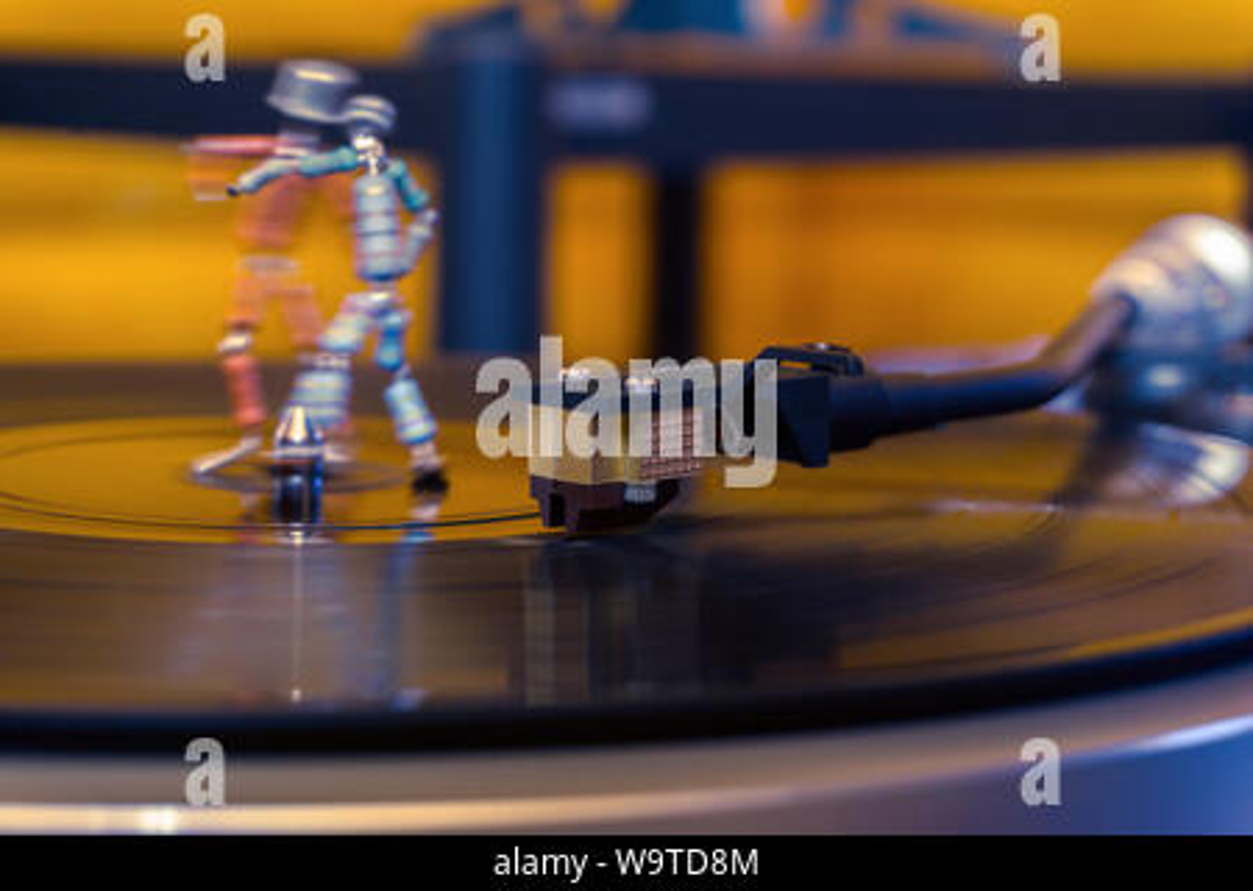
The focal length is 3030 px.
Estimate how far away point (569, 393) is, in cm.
34.3
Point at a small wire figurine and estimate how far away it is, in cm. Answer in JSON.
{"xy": [268, 238], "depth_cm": 43.5}
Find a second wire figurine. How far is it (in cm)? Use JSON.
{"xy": [380, 277], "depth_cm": 41.2}
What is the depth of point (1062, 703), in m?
0.314
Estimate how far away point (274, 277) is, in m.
0.437
